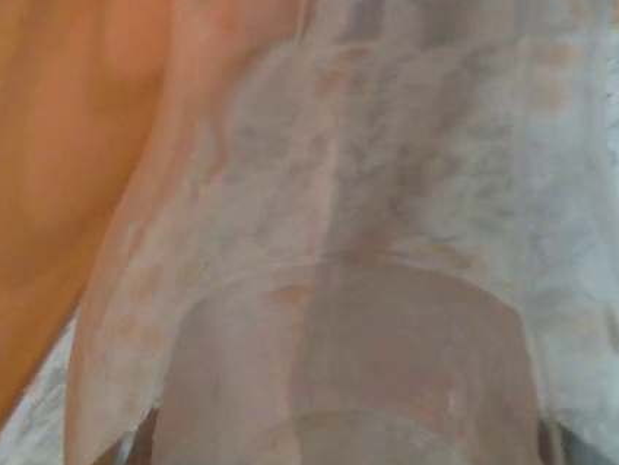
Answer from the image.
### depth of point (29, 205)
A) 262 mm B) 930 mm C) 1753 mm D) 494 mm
D

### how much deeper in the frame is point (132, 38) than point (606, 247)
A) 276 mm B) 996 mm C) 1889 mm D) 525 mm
A

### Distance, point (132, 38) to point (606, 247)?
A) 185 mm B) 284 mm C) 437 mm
C

